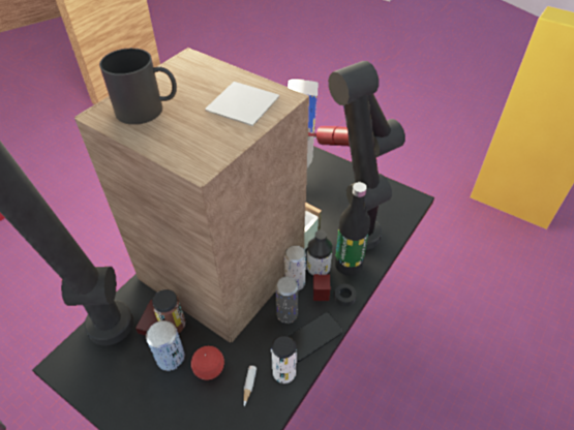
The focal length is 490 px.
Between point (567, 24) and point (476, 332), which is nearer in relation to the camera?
point (567, 24)

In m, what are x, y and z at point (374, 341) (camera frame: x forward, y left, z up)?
(1.969, -0.350, -0.504)

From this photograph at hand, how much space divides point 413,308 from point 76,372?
1.37 metres

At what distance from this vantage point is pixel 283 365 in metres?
1.06

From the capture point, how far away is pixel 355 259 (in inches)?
50.48

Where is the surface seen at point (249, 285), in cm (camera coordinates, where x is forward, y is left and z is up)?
(114.4, 8.7, -16.4)

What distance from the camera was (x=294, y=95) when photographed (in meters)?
0.98

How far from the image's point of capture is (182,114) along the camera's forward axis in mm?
938

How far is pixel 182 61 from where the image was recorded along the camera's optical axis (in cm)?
106.6

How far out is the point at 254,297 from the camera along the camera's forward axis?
3.940 ft

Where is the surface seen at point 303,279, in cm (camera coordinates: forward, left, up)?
(127.8, -4.3, -16.8)

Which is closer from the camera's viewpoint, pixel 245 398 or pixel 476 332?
pixel 245 398

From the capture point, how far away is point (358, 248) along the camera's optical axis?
1248mm

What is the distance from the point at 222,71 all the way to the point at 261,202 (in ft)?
0.96

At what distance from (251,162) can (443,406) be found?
4.432 ft

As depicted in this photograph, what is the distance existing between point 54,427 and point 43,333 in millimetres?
401

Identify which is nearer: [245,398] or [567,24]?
[245,398]

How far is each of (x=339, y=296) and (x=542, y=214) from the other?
150.3 cm

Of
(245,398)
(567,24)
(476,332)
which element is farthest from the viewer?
(476,332)

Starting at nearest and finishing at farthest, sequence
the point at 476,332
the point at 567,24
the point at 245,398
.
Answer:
1. the point at 245,398
2. the point at 567,24
3. the point at 476,332

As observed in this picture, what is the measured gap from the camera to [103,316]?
114.7cm

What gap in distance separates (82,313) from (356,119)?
59.25 inches

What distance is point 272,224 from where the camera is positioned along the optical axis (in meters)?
1.10
